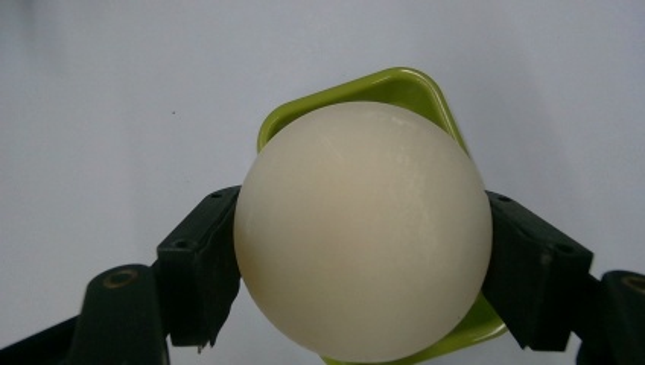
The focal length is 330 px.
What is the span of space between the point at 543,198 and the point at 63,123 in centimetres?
29.0

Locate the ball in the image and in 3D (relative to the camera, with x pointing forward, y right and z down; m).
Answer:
(362, 231), at (0.067, 0.008, 0.010)

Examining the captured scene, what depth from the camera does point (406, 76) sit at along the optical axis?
0.157 meters

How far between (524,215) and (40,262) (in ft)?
0.807

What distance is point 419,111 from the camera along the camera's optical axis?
16.5 centimetres

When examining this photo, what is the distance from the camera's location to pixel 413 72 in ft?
0.514

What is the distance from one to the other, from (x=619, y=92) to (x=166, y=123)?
26.3cm

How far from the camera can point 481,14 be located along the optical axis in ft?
0.652

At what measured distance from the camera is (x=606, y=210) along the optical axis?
0.171 metres

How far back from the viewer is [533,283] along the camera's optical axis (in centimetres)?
6.8

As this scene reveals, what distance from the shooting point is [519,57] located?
0.191 meters

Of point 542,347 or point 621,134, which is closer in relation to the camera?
point 542,347

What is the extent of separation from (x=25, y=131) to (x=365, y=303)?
0.829ft

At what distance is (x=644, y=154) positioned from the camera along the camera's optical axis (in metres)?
0.175

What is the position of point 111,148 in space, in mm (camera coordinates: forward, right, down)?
(203, -130, -22)

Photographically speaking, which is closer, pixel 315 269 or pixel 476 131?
pixel 315 269

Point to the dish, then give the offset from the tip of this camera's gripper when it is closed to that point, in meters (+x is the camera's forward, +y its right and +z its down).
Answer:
[396, 84], offset (0.048, 0.027, -0.056)

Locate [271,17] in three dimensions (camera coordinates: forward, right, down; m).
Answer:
(0.211, -0.032, -0.107)
